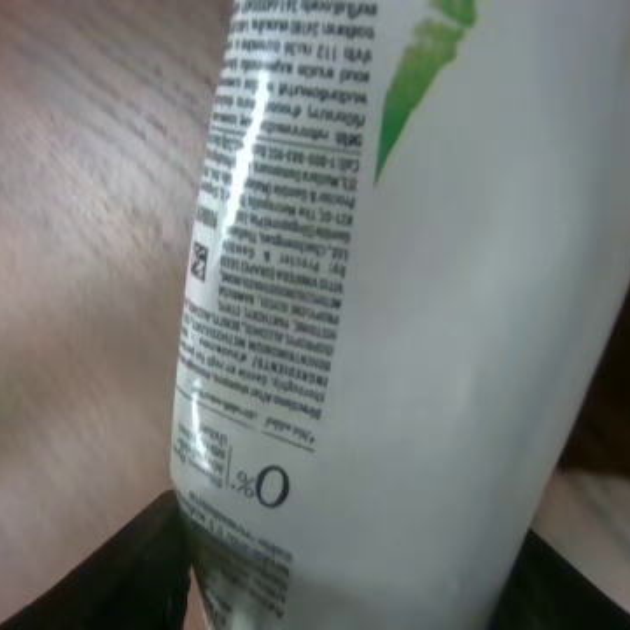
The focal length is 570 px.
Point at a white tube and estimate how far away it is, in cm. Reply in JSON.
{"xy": [441, 146], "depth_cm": 6.1}
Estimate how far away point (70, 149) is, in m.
0.161
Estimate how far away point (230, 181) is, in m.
0.070
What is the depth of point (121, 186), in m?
0.152
